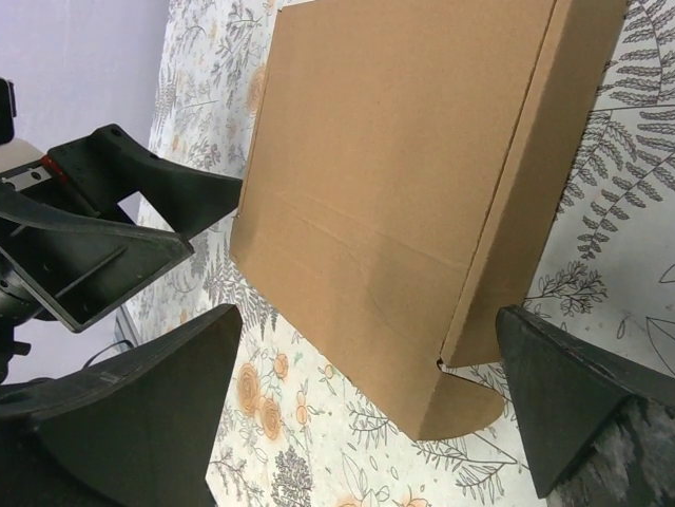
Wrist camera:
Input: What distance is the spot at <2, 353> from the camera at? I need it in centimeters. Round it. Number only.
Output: 35
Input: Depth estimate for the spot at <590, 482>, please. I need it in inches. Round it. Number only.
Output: 3
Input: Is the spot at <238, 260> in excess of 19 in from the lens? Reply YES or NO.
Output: NO.
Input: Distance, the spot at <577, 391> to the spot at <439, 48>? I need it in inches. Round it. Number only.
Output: 5
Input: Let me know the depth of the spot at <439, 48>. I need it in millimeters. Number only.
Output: 165
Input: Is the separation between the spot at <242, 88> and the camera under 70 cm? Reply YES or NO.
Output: YES.
